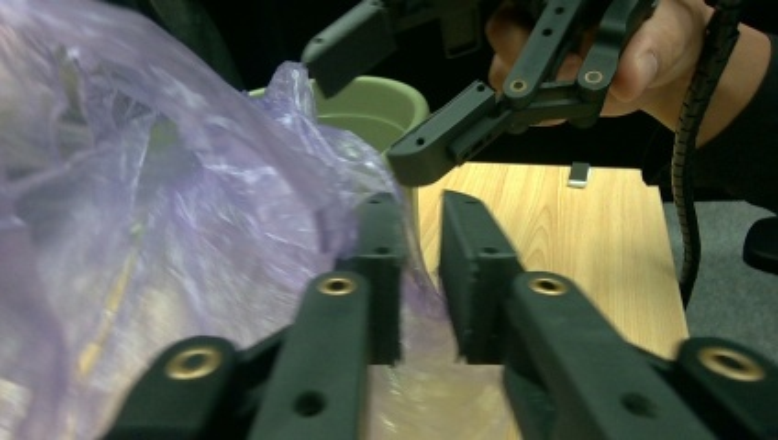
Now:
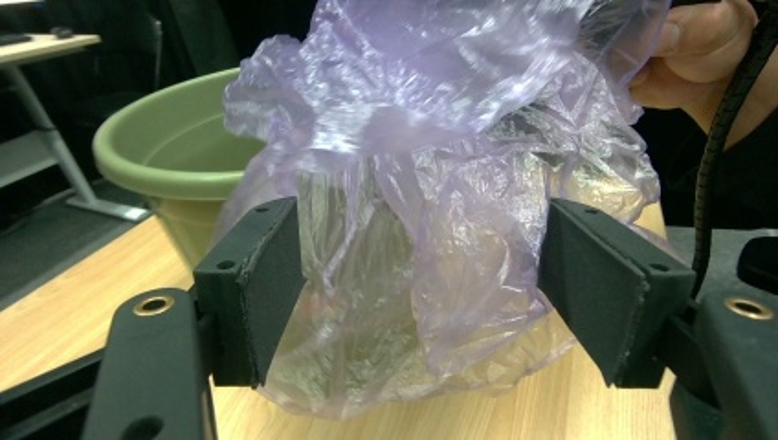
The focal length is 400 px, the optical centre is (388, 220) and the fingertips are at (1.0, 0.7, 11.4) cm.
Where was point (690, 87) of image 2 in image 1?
[648, 92]
